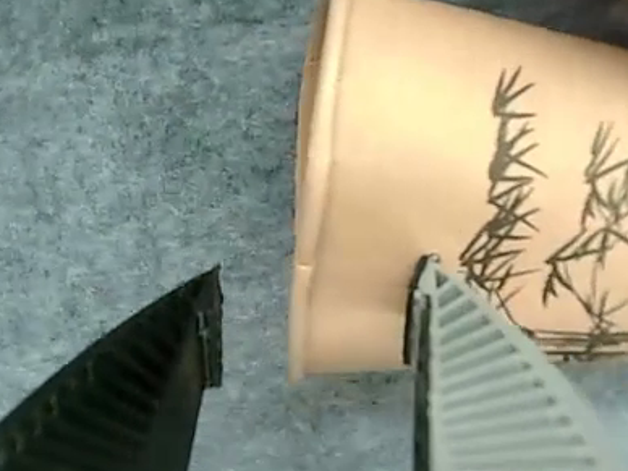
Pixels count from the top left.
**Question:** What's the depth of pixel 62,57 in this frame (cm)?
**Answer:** 13.0 centimeters

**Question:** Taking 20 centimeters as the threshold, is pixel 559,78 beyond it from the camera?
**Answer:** no

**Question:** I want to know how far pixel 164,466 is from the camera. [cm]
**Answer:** 10.1 centimeters

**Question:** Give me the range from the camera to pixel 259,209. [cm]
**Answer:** 14.8 centimeters

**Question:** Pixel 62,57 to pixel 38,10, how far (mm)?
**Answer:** 9 millimeters

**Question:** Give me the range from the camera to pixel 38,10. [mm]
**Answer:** 126 millimeters

